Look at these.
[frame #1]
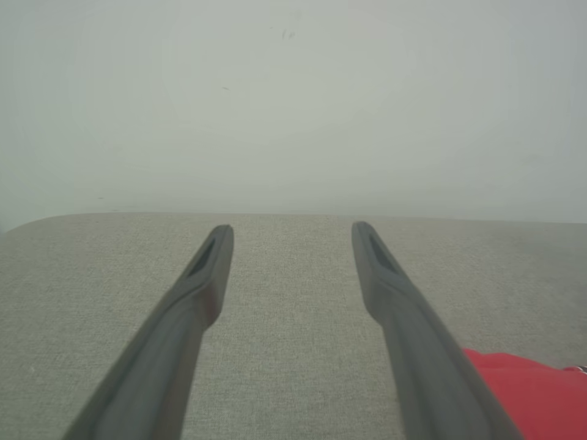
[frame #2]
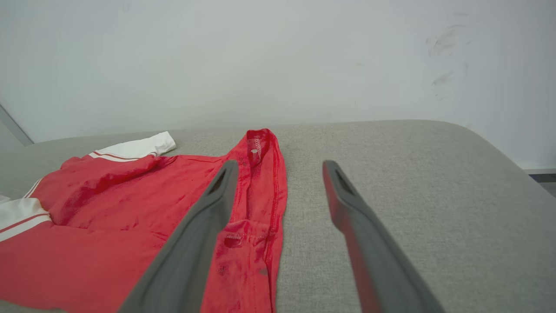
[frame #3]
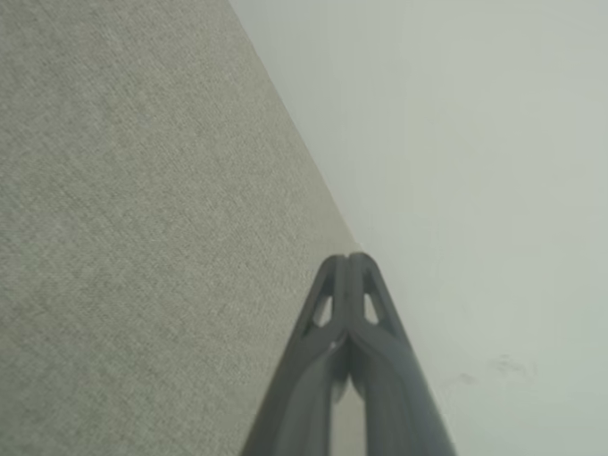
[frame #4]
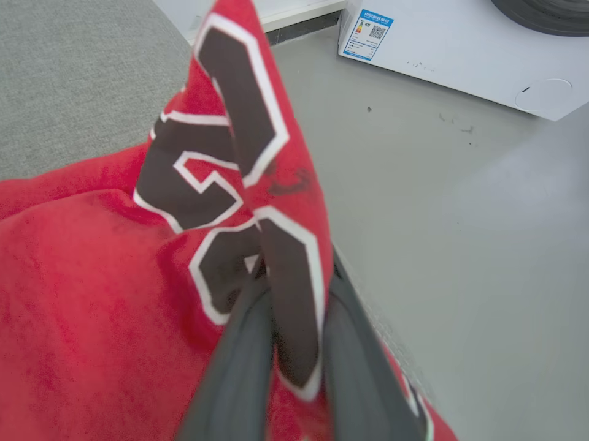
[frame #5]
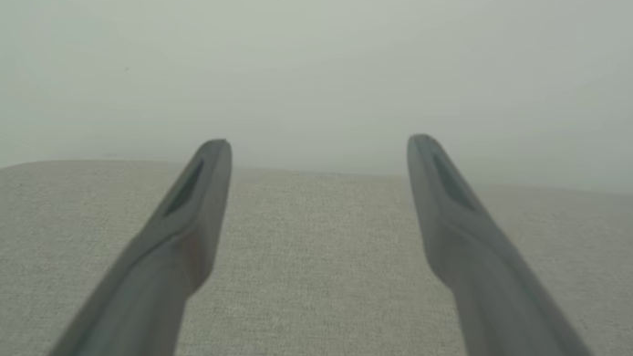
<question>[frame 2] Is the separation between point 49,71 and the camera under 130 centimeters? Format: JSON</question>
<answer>{"estimate": true}</answer>
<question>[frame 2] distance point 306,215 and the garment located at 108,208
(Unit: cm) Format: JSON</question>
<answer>{"estimate_cm": 26.1}</answer>
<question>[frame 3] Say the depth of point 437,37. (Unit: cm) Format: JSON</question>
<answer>{"estimate_cm": 52.3}</answer>
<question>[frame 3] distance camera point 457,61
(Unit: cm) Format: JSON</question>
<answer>{"estimate_cm": 53.4}</answer>
